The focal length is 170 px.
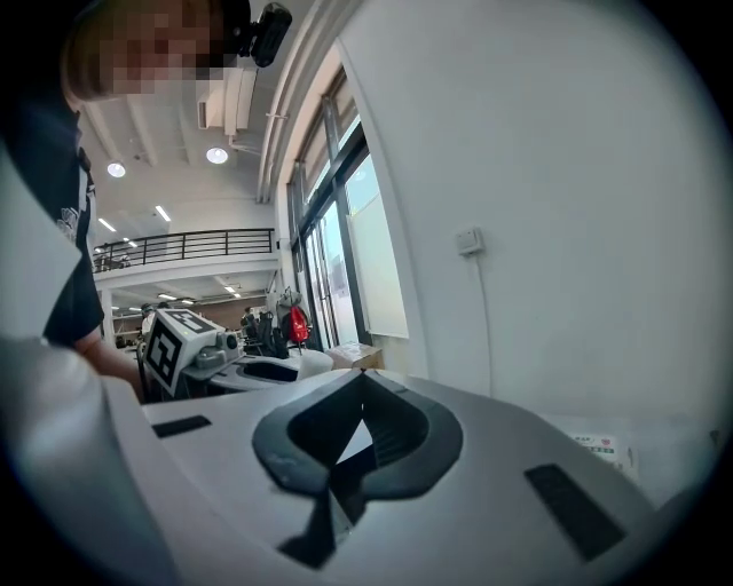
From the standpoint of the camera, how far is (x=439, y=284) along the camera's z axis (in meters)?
0.684

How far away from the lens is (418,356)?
30.77 inches

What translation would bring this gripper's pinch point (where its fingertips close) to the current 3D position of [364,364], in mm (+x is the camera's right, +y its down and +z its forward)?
(-2, 485, 1045)

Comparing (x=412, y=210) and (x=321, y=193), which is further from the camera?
(x=321, y=193)

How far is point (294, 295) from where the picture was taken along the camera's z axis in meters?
2.948

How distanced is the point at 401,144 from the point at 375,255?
3.045ft

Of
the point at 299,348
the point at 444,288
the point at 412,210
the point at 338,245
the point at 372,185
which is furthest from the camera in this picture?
the point at 299,348

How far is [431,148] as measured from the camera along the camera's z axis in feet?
1.952

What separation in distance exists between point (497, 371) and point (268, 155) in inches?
198.85

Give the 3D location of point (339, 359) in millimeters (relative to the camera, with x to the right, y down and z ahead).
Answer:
(-203, 553, 1261)

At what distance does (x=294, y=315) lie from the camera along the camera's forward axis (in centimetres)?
276.0

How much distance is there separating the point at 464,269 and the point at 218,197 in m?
5.731

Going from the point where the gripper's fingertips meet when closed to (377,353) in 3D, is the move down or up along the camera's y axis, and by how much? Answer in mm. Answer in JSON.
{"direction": "down", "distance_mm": 431}

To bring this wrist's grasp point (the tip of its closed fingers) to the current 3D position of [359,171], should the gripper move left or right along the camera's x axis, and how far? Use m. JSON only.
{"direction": "left", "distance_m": 0.066}

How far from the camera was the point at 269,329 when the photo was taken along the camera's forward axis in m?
2.845

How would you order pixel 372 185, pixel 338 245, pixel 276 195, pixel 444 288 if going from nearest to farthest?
pixel 444 288
pixel 372 185
pixel 338 245
pixel 276 195

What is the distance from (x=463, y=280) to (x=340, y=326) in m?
1.871

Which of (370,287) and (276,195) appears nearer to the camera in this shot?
(370,287)

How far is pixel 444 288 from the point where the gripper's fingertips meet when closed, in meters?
0.648

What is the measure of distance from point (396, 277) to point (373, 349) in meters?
0.595

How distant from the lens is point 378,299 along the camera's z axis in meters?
1.575

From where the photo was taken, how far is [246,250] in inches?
156.44

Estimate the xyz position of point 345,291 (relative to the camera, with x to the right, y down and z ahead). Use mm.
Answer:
(-243, 40, 2005)

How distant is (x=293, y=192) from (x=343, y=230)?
115.79 inches

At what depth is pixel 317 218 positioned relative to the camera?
247.6 centimetres

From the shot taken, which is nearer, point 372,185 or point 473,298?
point 473,298

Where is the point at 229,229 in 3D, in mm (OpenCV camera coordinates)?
(-3564, -1527, 3715)
